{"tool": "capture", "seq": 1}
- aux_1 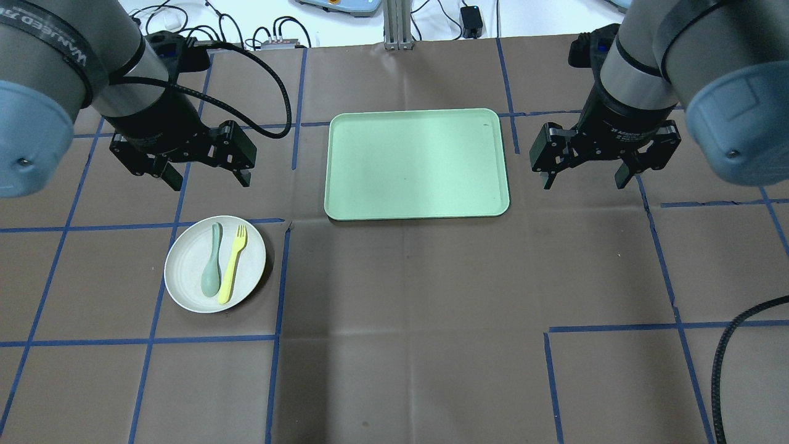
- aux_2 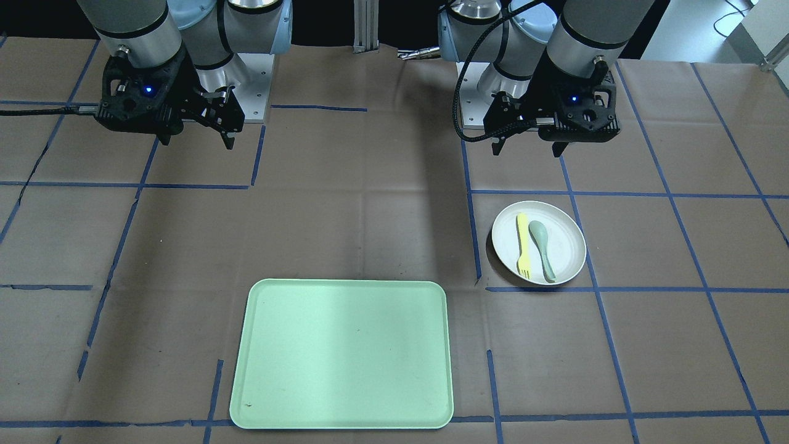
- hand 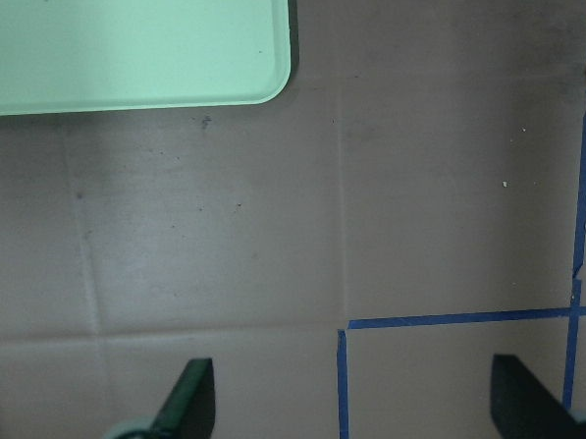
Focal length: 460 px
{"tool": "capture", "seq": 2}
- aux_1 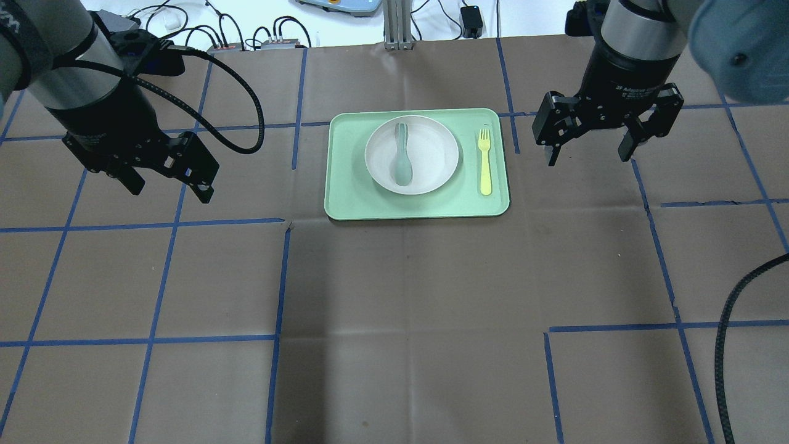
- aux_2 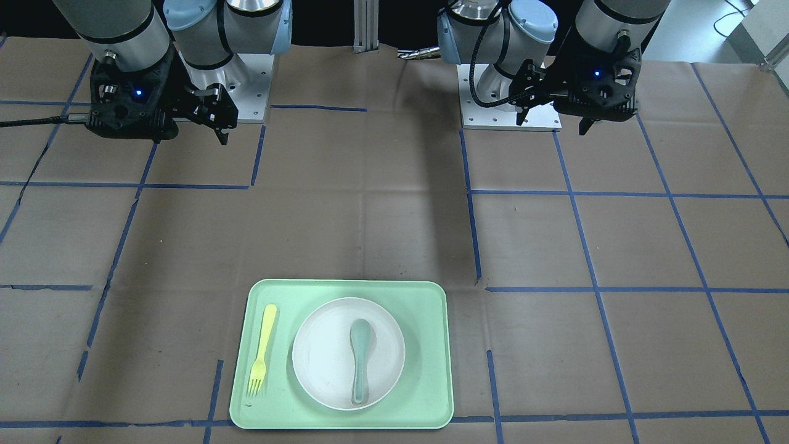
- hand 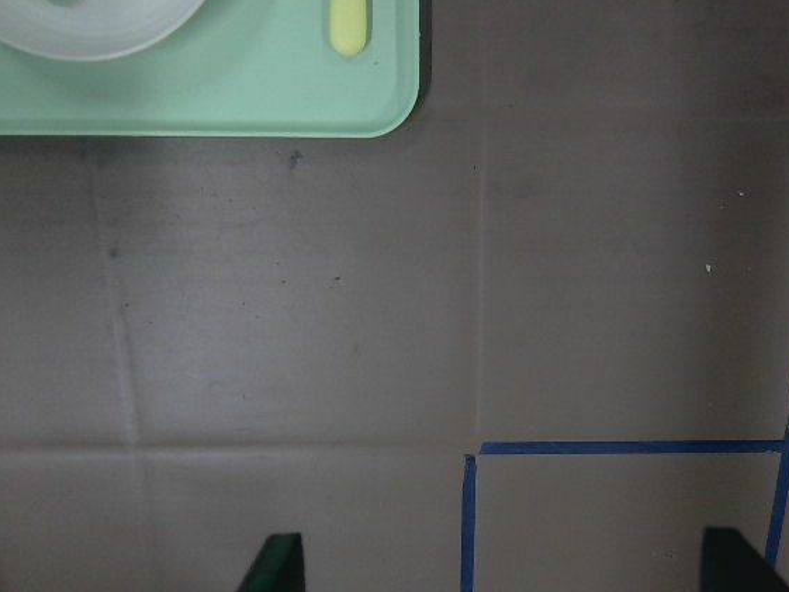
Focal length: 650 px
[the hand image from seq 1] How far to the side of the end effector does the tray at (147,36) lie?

It comes to 16.0 cm to the left.

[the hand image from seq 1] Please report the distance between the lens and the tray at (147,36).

39.3 cm from the camera.

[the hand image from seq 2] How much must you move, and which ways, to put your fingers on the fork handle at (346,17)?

7.6 cm to the left, 20.9 cm up and 25.2 cm forward to get there.

